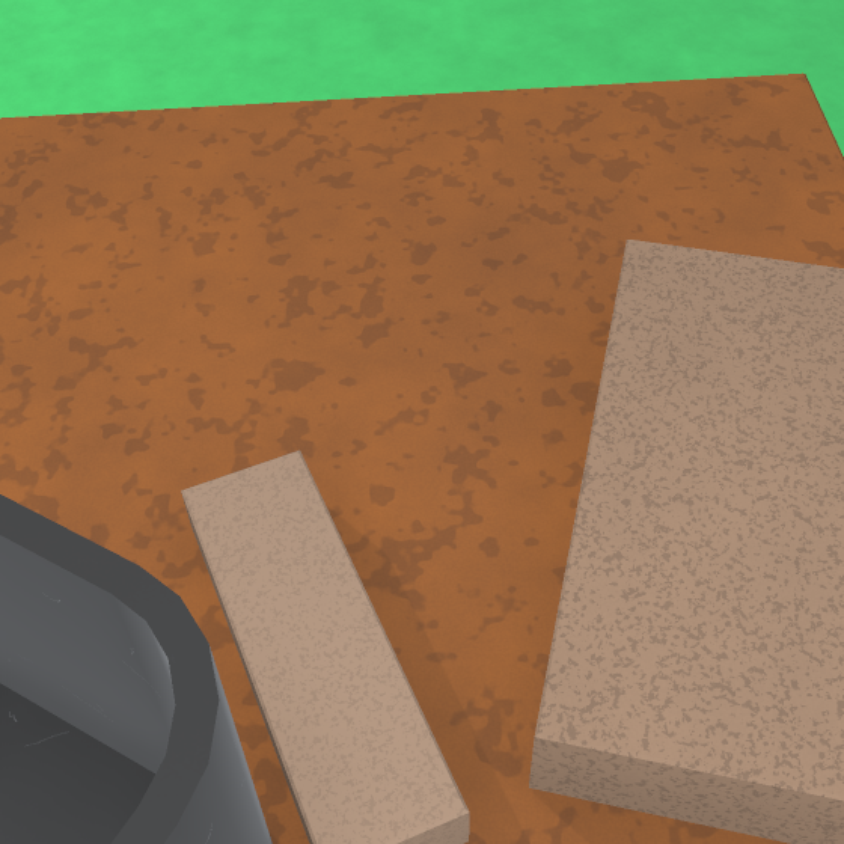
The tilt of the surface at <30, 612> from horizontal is 90°.
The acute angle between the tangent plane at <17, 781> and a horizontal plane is 0°.
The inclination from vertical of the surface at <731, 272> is 90°.
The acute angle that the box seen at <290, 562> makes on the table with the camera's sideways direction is 67°.
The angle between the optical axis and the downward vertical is 40°.
